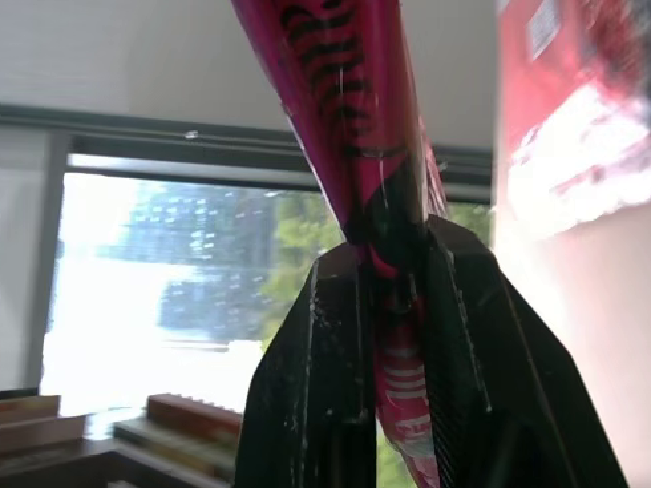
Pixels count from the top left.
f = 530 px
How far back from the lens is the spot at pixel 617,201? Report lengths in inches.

13.8

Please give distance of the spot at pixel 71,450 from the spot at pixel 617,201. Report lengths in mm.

420

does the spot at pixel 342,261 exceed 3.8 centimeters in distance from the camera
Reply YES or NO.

YES

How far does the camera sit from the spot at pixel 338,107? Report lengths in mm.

64

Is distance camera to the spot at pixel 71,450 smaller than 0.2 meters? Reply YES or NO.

NO

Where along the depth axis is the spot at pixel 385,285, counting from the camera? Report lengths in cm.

8.2

